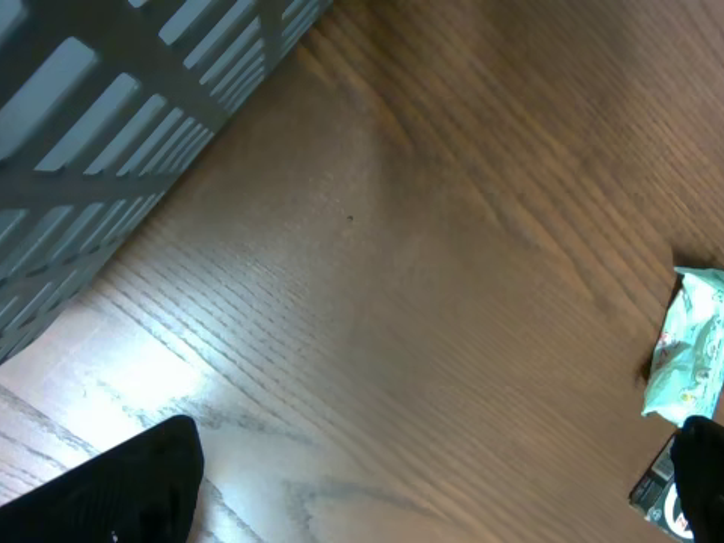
Please estimate the fingertips' distance from the teal packet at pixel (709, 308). In mm, please. -> 304 millimeters
